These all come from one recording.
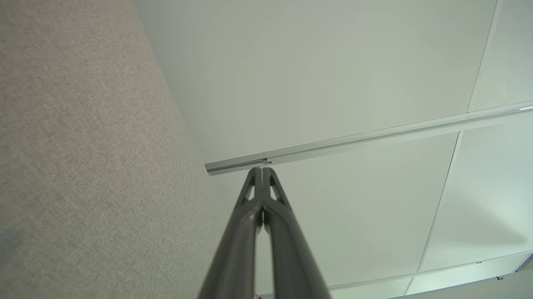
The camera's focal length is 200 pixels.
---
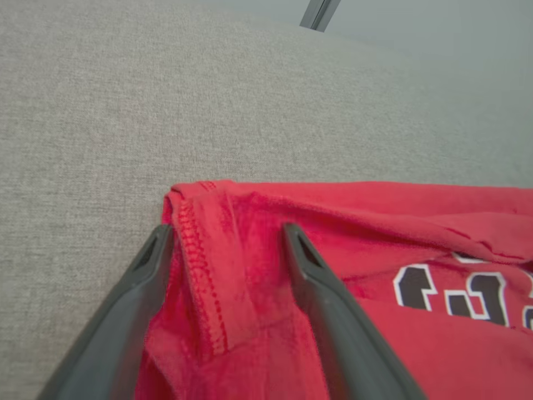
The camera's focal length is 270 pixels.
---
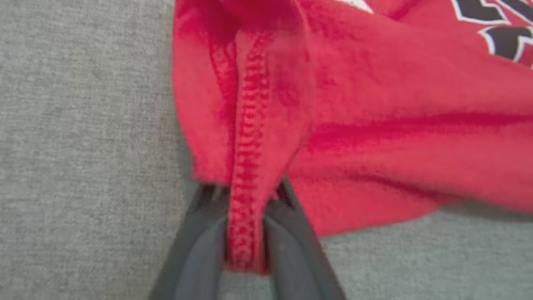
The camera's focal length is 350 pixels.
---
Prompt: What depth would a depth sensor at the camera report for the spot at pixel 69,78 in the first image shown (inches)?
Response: About 6.7 inches from the camera.

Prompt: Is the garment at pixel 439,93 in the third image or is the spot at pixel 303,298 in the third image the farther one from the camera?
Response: Farther: the garment at pixel 439,93 in the third image

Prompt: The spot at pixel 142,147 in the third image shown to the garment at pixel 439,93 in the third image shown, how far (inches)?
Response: My estimate is 4.1 inches.

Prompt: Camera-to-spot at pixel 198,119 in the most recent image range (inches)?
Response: The camera is 4.1 inches from the spot at pixel 198,119 in the most recent image.

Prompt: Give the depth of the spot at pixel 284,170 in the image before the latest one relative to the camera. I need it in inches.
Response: 6.6 inches.

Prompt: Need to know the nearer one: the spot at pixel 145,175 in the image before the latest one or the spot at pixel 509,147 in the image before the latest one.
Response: The nearer one is the spot at pixel 145,175 in the image before the latest one.

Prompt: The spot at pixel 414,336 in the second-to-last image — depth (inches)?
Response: About 5.4 inches from the camera.

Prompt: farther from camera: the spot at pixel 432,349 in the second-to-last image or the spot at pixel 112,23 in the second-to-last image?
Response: My answer is the spot at pixel 112,23 in the second-to-last image.

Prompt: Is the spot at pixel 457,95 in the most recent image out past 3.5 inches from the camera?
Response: Yes

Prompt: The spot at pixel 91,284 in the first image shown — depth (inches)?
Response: 5.9 inches, roughly.

